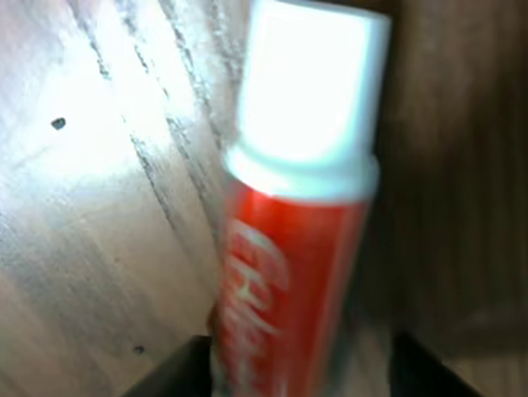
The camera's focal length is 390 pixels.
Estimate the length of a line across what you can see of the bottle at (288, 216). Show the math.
Actual span ~ 2.3 cm
Edges: (226, 212), (363, 223)
Span in pixels = sqrt((363 - 226)**2 + (223 - 212)**2) = 137 px
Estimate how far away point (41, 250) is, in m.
0.09
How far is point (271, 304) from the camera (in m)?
0.07
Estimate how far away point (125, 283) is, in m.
0.09
